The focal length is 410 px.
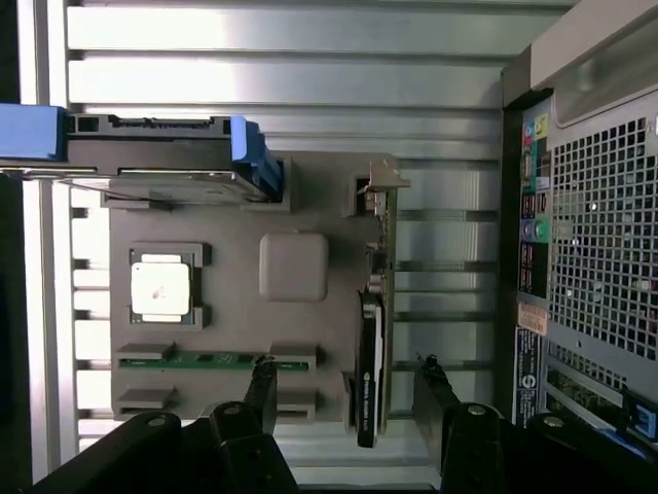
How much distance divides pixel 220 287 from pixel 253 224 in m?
0.05

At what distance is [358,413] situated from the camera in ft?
0.80

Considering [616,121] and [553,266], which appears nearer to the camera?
[616,121]

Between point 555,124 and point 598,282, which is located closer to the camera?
point 598,282

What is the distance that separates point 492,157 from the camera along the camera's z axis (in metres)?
0.31

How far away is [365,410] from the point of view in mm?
242

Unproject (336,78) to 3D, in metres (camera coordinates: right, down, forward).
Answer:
(0.007, -0.132, 0.308)

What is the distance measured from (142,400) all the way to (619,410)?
29.5 cm

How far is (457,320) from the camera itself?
32.0cm

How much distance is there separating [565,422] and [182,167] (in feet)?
0.49

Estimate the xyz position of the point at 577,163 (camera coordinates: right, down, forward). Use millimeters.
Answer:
(144, -51, 232)

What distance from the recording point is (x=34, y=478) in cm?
32.5

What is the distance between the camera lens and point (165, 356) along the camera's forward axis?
29.2cm

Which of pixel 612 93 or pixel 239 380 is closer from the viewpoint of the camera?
pixel 612 93

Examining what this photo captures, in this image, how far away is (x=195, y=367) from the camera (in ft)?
0.94

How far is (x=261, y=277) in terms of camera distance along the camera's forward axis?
0.17 m

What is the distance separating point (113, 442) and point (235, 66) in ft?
0.94

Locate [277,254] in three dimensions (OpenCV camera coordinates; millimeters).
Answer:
(-21, 1, 169)

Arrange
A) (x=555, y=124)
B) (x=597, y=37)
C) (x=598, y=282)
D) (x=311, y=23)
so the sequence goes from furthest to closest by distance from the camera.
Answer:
(x=311, y=23)
(x=555, y=124)
(x=598, y=282)
(x=597, y=37)

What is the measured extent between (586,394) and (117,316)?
324 mm

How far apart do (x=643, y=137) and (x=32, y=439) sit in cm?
45.7

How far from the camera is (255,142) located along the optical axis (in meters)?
0.16

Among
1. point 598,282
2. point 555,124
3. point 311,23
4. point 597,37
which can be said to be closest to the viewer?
point 597,37
